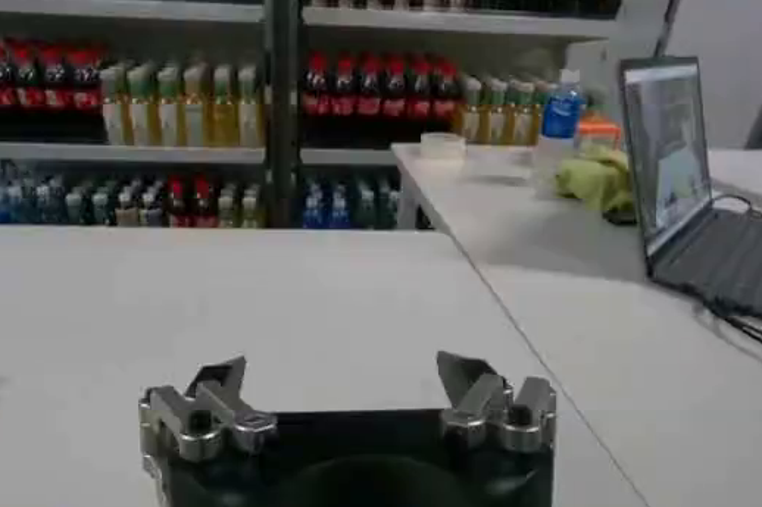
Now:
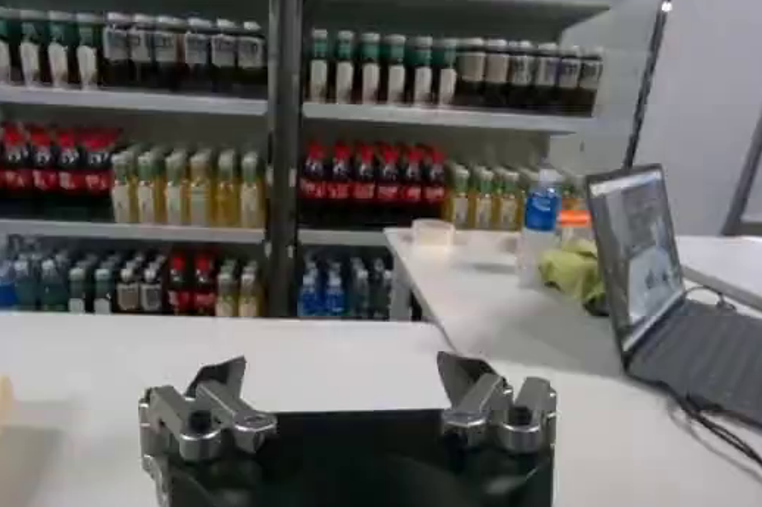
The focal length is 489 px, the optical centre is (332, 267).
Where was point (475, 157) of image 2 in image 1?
[488, 69]
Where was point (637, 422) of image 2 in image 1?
[662, 325]
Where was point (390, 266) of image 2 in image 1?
[397, 186]
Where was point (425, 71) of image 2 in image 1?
out of view
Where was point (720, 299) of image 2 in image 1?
[748, 207]
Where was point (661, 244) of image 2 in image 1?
[692, 147]
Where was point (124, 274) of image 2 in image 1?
[122, 198]
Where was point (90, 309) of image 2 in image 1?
hidden
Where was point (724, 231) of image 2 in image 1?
[749, 146]
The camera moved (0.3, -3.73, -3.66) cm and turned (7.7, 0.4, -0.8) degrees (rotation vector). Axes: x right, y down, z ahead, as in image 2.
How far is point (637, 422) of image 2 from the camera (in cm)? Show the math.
Same point in image 1: (662, 325)
Lens distortion: small
Without the rotation = (662, 325) rotated by (-7.7, -0.4, 0.8) degrees = (664, 397)
Disparity in x = 664 - 637 = 27 px
Pixels from centre = 664 - 332 = 332 px
Depth = (focal length * move right - pixels from centre * move ahead) / disparity = (489 * 0.3 - 332 * (-3.66)) / 27 = (146.7 - (-1215.12)) / 27 = 1361.82 / 27 = 50.4 cm
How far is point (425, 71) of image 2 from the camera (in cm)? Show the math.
Same point in image 1: out of view, so can't triangulate
Estimated depth ≈ 136.8 cm
